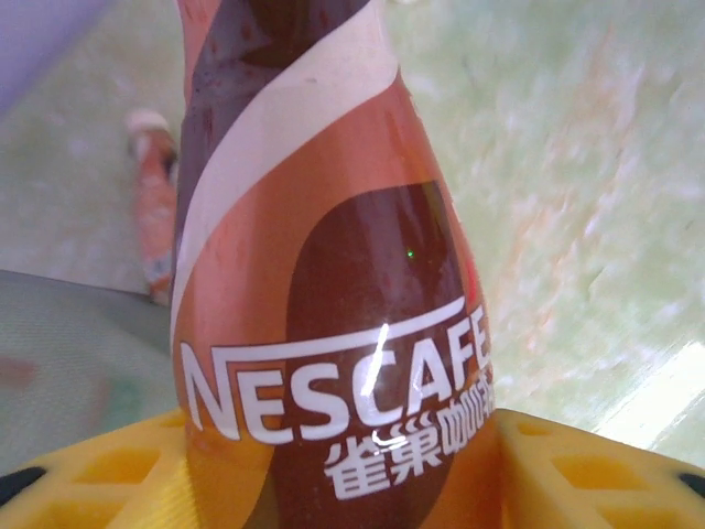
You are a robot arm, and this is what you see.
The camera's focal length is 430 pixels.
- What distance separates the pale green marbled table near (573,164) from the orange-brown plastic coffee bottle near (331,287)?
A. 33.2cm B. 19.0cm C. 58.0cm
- A. 33.2cm
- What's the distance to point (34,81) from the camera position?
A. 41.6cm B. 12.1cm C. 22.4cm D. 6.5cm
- A. 41.6cm
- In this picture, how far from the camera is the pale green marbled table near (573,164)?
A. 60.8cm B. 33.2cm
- B. 33.2cm
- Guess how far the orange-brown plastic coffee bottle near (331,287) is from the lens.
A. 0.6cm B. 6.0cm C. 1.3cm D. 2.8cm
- B. 6.0cm
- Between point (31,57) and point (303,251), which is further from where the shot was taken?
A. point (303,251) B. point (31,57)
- B. point (31,57)
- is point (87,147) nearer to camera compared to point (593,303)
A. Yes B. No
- B. No
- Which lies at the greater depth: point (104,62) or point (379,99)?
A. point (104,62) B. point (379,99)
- A. point (104,62)
